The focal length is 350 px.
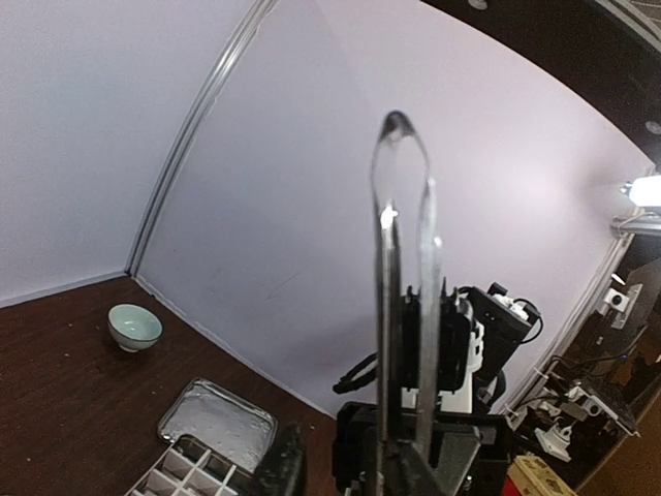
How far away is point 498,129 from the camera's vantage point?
0.673 m

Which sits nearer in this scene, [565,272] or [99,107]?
[99,107]

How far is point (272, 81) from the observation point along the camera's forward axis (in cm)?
74.5

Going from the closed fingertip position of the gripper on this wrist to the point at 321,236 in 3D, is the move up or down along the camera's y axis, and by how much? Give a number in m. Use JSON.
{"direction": "up", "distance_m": 0.102}

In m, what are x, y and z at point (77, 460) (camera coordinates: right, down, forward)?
(-0.351, 0.271, 0.320)

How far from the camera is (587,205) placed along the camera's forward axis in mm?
652

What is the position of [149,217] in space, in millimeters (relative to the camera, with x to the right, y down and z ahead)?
(-498, -106, 813)

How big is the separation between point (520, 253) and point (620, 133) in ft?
1.339

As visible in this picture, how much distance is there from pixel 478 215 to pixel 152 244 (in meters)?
0.816

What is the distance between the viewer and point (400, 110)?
0.706m

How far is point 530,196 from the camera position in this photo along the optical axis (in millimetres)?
677

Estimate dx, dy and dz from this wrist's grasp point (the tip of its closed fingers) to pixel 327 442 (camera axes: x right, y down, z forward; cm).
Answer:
(-2.6, 33.1, 56.2)

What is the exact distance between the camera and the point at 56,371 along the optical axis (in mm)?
416

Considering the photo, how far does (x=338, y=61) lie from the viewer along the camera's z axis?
71.5cm

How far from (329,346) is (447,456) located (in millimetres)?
662

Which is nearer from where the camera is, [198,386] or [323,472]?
[323,472]

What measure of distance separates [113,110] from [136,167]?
7.07 inches

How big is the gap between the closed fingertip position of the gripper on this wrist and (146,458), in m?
0.481

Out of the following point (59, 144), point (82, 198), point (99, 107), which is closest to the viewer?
point (59, 144)

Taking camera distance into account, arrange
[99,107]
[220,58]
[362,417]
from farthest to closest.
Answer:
1. [220,58]
2. [99,107]
3. [362,417]

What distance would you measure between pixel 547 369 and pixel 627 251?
0.339 meters

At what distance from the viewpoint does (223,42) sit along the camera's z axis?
713mm

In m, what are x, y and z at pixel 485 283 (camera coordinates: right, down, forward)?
(0.319, 0.056, 0.715)

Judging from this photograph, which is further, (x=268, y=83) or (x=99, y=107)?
(x=268, y=83)

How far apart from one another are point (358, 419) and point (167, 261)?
81.0 cm

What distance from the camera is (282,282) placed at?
794mm

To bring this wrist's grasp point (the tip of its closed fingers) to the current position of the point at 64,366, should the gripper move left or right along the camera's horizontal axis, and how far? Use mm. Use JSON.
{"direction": "left", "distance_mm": 461}
